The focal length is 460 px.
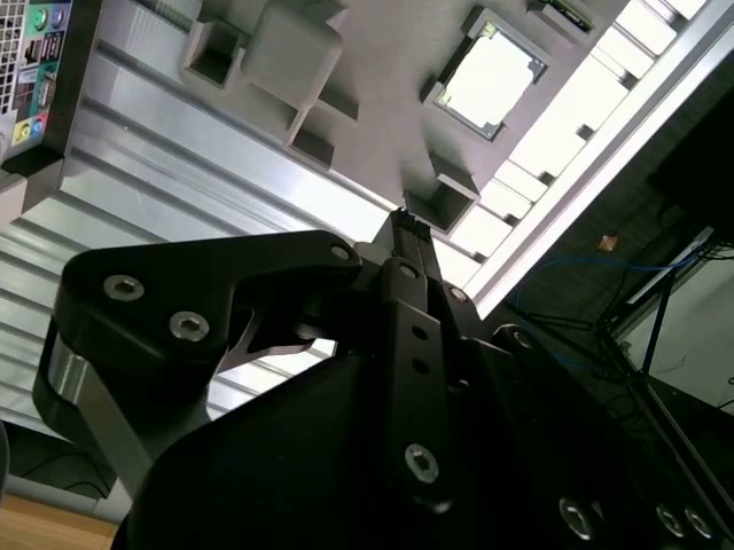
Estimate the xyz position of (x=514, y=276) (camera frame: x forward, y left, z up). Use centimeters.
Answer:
(37.7, -12.4, -0.4)

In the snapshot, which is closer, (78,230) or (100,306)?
(100,306)

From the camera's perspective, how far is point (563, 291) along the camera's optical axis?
1378 millimetres

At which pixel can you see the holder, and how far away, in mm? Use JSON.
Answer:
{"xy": [379, 69], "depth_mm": 288}

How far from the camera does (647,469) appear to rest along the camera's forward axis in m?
0.09

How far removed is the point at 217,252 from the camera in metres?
0.10

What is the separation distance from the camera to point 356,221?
34.9cm

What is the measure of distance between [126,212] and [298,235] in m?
0.29

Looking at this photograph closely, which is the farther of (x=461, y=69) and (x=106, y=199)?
(x=106, y=199)

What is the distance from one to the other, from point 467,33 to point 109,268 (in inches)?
10.46

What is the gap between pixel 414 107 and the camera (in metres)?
0.30

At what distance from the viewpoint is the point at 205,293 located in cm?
8.5

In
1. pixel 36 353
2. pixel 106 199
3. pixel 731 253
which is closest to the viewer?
pixel 106 199

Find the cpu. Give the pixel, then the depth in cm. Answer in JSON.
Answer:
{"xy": [491, 80], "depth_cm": 27.8}

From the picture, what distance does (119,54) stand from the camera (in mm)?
287

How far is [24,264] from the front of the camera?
37.4cm

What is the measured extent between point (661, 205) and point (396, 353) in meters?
1.40

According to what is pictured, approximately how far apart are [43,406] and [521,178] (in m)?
0.32

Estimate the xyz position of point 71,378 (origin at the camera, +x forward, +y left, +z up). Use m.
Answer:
(0.078, 0.051, -0.019)
